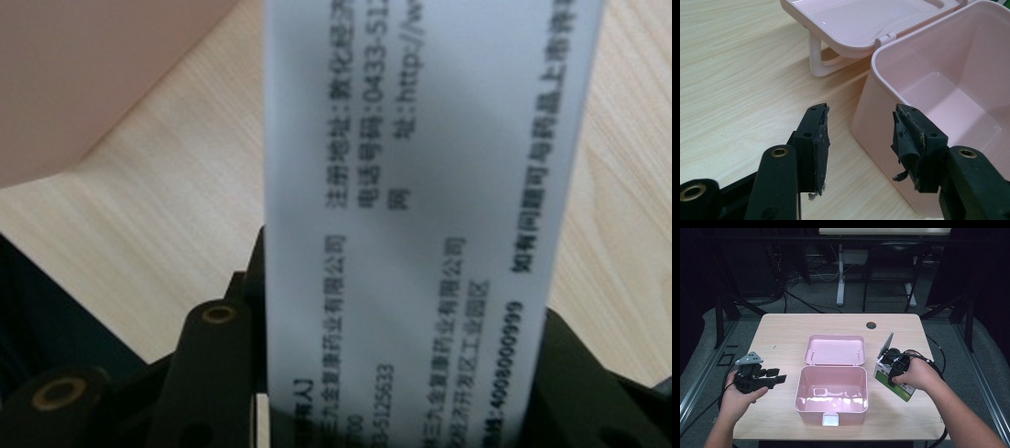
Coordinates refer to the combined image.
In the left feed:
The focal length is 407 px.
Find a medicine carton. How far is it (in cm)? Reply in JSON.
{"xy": [422, 187], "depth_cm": 5.2}
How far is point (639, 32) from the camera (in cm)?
18.9
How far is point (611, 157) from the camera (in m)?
0.202
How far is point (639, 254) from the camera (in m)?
0.215
